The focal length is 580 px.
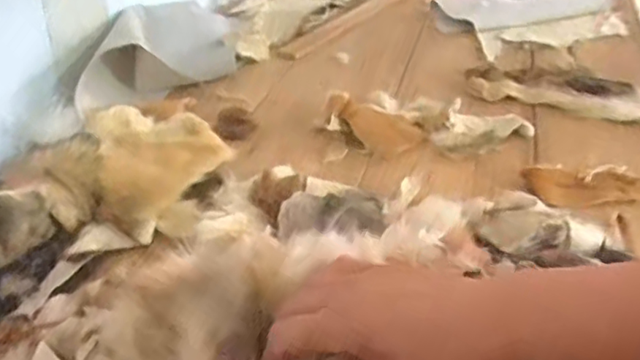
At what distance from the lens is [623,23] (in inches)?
40.85

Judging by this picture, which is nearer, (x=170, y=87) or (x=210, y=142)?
(x=210, y=142)

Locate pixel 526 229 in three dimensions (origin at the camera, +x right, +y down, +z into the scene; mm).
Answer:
(198, 47, 559)

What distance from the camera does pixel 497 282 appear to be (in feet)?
1.075

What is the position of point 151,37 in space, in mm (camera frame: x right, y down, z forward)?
(-315, -266, 1090)

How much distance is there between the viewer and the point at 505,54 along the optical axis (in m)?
1.004

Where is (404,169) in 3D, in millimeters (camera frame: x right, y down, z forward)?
(108, -14, 747)

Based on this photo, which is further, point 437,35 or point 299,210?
point 437,35

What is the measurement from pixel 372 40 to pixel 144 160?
55.0 cm

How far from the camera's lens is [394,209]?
0.657m

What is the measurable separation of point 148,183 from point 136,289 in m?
0.317

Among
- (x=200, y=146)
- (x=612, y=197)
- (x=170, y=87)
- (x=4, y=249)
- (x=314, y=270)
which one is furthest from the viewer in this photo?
(x=170, y=87)

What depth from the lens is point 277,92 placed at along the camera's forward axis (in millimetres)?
933

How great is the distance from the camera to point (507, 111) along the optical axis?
841mm

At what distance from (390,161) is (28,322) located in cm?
45.5

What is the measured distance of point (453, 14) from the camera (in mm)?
1131

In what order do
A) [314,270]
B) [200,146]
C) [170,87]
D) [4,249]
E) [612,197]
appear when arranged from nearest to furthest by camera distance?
[314,270]
[4,249]
[612,197]
[200,146]
[170,87]

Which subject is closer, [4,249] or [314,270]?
[314,270]

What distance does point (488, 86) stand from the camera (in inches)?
34.26

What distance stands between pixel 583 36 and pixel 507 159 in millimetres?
435

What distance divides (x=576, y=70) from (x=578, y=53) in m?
0.179

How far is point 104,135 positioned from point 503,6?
776 millimetres

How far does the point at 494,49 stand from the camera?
101.6cm
